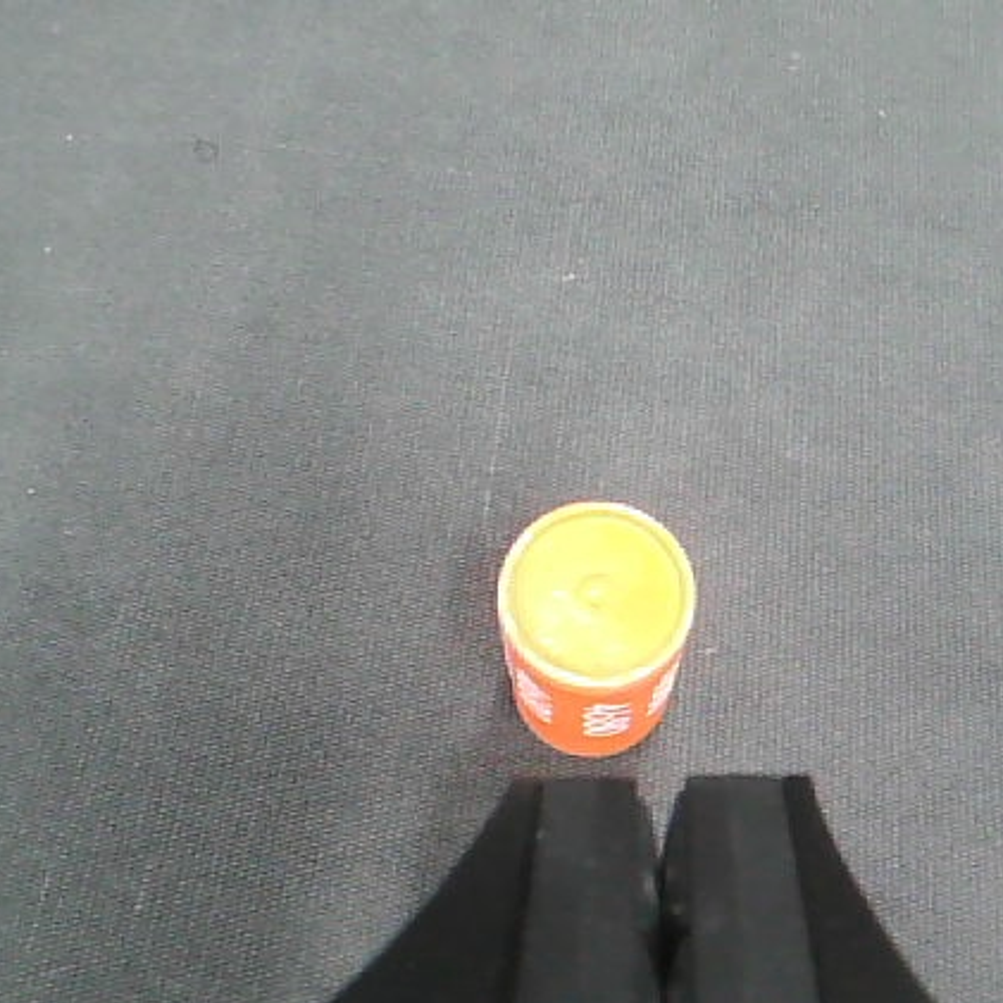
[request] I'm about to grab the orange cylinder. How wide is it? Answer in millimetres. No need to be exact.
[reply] around 42 millimetres
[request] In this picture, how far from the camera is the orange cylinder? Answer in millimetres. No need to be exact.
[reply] around 269 millimetres
